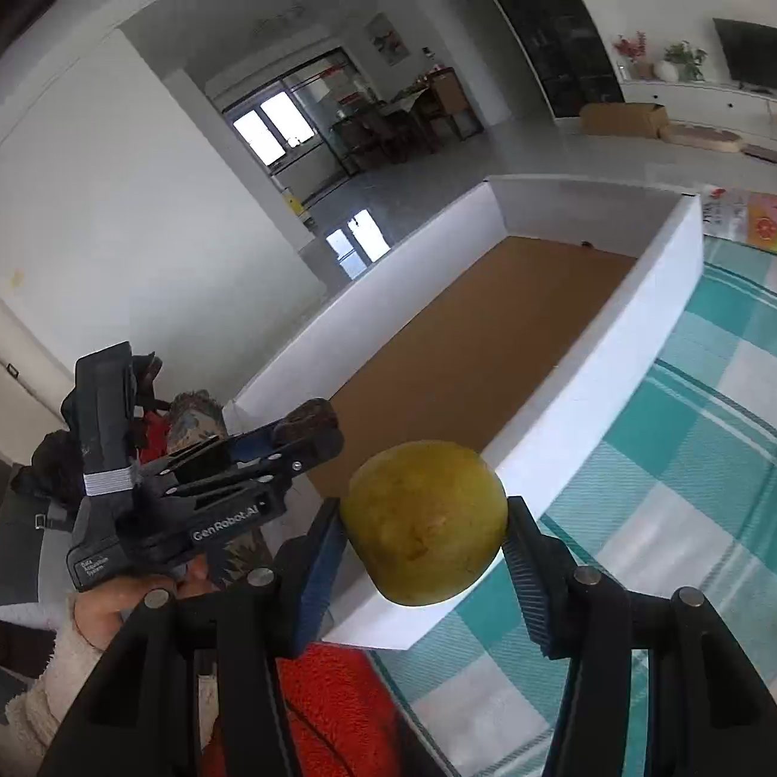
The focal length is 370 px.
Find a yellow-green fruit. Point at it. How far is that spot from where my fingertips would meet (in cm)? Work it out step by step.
Where the fingertips would meet: at (424, 512), depth ≈ 12.9 cm
Yellow-green fruit: at (425, 521), depth ≈ 9.3 cm
Forward = object depth − fingertip depth = 9.3 − 12.9 = -3.6 cm
Right of the fingertips ≈ 0.0 cm
Down from the fingertips ≈ -0.8 cm
Straight-line distance = √(forward² + right² + down²) = √((-3.6)² + 0.0² + (-0.8)²) = 3.7 cm
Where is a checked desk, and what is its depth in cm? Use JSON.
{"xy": [715, 478], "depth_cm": 20.2}
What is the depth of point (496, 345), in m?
0.378
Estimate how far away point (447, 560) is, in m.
0.091
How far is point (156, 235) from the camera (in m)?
1.277
